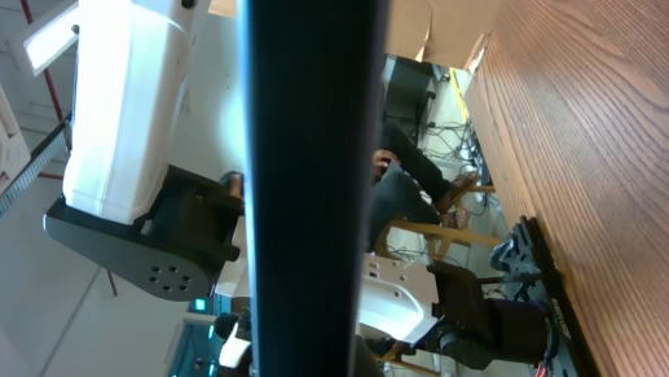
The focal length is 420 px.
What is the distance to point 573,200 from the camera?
1.489 feet

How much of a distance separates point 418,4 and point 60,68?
11.528 feet

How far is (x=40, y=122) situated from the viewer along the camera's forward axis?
3.355m

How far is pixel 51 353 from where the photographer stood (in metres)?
3.512

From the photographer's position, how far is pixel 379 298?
37.0 cm

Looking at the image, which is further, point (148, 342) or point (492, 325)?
point (148, 342)

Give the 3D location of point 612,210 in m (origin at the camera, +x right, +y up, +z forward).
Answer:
(0.267, -0.021, 0.396)

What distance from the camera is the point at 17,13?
10.176 ft

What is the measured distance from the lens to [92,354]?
3590 mm

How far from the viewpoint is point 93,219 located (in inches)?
11.71

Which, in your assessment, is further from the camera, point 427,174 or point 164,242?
point 427,174

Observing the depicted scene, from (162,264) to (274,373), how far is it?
0.281 m

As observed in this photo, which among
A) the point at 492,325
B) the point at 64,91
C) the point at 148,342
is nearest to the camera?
the point at 492,325

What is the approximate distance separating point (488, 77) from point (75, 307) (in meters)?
4.171

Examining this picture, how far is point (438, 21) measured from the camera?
0.782 m

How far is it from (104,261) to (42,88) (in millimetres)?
3757

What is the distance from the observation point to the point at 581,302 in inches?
16.29

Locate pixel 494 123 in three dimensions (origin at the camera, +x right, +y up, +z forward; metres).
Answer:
(0.261, 0.105, 0.681)

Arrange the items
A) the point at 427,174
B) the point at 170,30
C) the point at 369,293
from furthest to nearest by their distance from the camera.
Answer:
the point at 427,174
the point at 369,293
the point at 170,30

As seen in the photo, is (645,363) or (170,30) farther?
(645,363)

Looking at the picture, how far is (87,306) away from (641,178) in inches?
171.67

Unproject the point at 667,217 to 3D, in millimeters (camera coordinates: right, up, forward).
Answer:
(273, -23, 337)

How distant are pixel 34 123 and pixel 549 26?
12.580 ft
